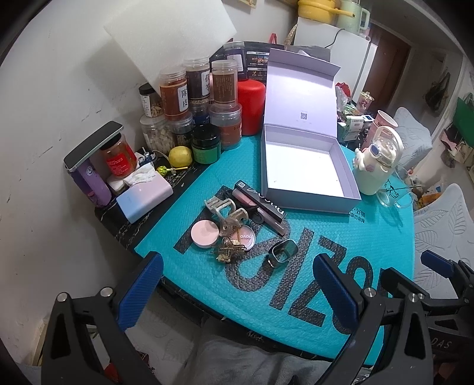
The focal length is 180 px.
Based on the image, is the pink round compact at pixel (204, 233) less than 4 cm across? -> no
The lemon narrower than 8 cm? -> yes
Which side of the lemon is the red canister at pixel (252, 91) on in the image, left or right? -> right
What 3D move in camera directions (left/right, up/down, forward/back) takes the pink round compact at pixel (204, 233) to the position of the red canister at pixel (252, 91)? Give it in centimeters. Count left and down and forward as positive. -> -9.7, -33.6, 9.0
To be placed on the pink round compact, does the lemon have to go down or up in the frame? -> down
